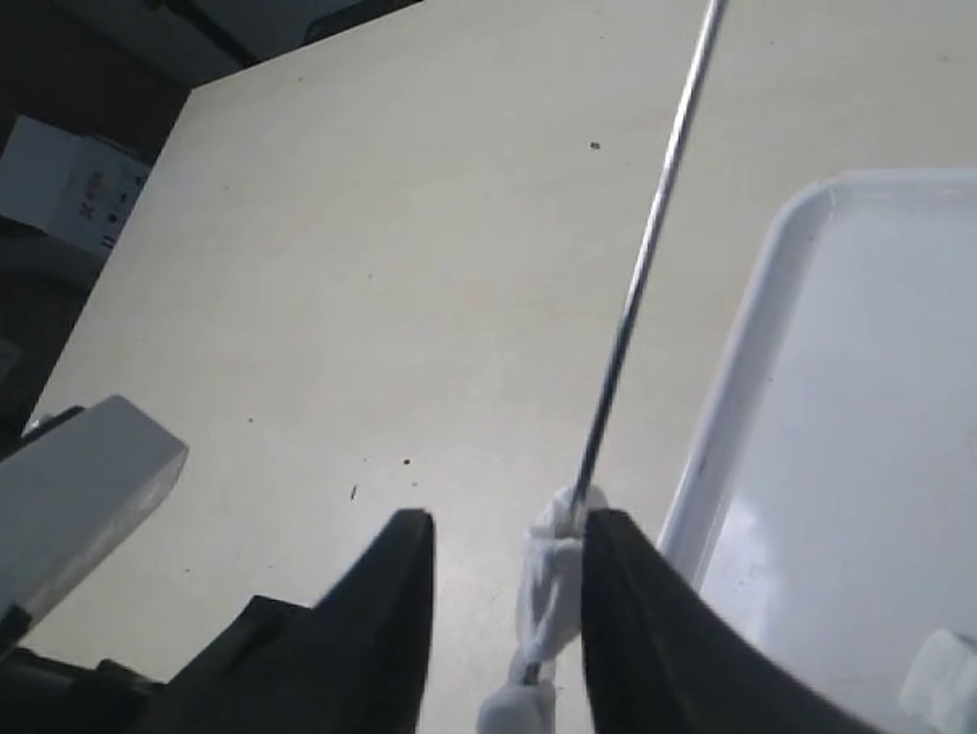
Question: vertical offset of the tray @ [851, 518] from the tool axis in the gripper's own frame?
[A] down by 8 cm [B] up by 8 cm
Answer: [A] down by 8 cm

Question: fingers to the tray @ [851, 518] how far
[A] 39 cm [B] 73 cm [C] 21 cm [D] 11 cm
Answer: [C] 21 cm

